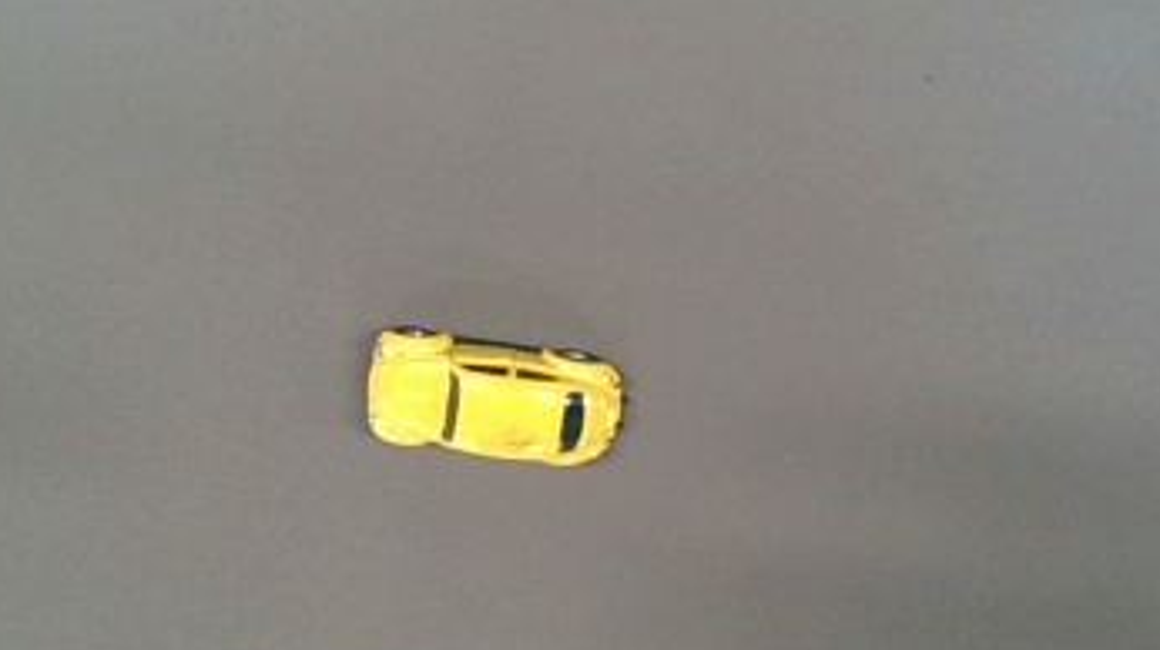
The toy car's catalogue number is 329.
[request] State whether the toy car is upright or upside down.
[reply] The toy car is upright, with its roof facing the camera.
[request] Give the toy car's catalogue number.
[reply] 329
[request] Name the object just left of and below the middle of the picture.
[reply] A yellow toy car
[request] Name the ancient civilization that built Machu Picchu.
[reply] The Inca
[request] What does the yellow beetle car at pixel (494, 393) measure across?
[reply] 4.5 cm
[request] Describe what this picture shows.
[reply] A small yellow toy car sits on a plain grey surface, seen from above.
